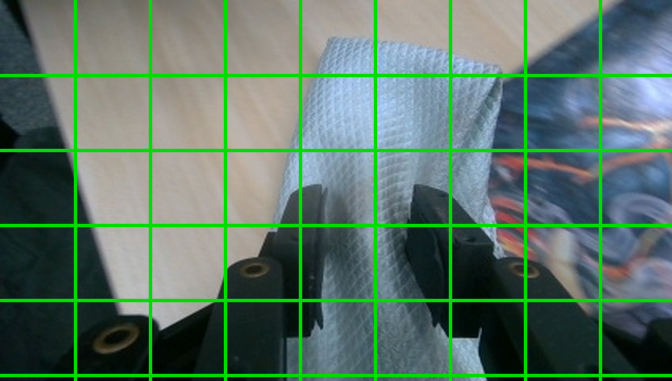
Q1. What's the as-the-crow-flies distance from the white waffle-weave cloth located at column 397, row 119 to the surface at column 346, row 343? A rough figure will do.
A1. around 0.06 metres

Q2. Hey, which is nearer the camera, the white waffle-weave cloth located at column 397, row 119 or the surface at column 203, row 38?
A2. the white waffle-weave cloth located at column 397, row 119

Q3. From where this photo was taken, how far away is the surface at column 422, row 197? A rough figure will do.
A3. around 0.09 metres

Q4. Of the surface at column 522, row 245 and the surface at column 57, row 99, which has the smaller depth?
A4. the surface at column 522, row 245

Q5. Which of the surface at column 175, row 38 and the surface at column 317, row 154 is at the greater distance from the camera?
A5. the surface at column 175, row 38

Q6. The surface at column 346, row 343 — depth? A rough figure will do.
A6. around 0.09 metres

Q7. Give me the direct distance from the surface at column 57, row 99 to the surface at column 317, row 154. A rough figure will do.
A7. around 0.13 metres

